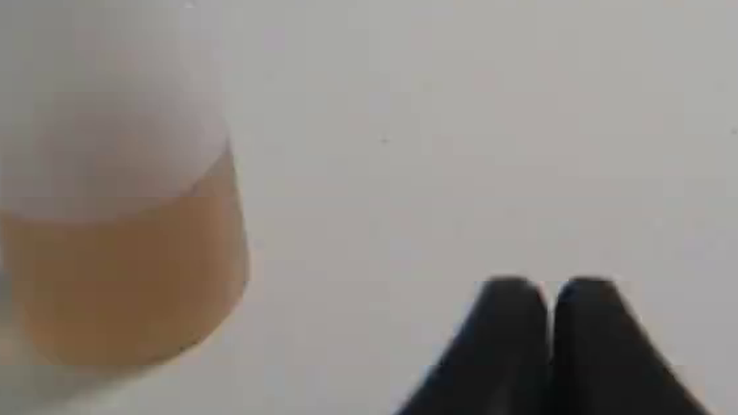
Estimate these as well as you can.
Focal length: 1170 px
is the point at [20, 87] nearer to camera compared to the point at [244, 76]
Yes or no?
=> Yes.
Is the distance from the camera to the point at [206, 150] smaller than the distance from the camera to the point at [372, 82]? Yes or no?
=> Yes.
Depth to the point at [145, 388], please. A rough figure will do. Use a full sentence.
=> The point at [145, 388] is at a depth of 356mm.
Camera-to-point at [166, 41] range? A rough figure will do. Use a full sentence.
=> From the viewpoint of this photo, the point at [166, 41] is 319mm away.
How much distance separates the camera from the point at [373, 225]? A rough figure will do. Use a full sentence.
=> Relative to the camera, the point at [373, 225] sits at a depth of 408mm.
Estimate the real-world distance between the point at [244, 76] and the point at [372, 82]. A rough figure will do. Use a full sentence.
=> A straight line from the point at [244, 76] to the point at [372, 82] would be 51mm long.
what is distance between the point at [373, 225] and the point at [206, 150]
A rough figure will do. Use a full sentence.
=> The point at [373, 225] and the point at [206, 150] sit about 79mm from each other.
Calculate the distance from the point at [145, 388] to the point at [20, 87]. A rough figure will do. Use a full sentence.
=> The Euclidean distance from the point at [145, 388] to the point at [20, 87] measures 96mm.
